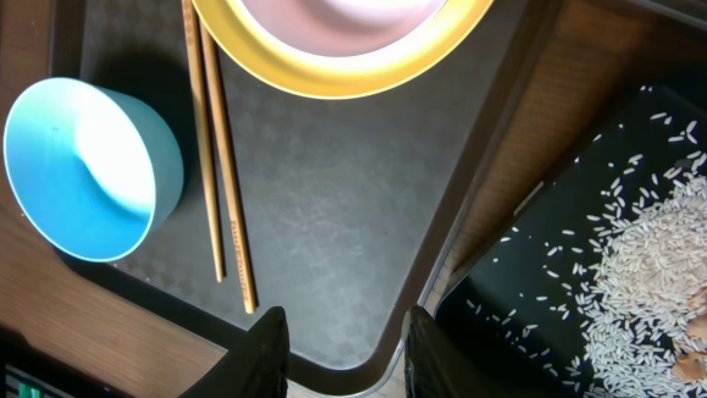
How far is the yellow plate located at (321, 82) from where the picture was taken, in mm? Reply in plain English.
The distance between the lens and the yellow plate located at (321, 82) is 229 millimetres.
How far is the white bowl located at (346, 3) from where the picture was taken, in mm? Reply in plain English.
The distance between the lens and the white bowl located at (346, 3) is 222 millimetres.
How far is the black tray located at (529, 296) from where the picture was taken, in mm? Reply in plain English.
The distance between the lens and the black tray located at (529, 296) is 248 millimetres.
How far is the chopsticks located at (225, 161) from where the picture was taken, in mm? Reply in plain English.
The distance between the lens and the chopsticks located at (225, 161) is 266 millimetres.
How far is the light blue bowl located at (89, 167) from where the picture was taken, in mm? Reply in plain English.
The distance between the lens and the light blue bowl located at (89, 167) is 299 millimetres.
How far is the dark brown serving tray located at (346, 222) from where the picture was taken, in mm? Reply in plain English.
The distance between the lens and the dark brown serving tray located at (346, 222) is 262 millimetres.
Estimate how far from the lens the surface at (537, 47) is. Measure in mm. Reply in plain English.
The camera sees the surface at (537, 47) at a depth of 211 millimetres.
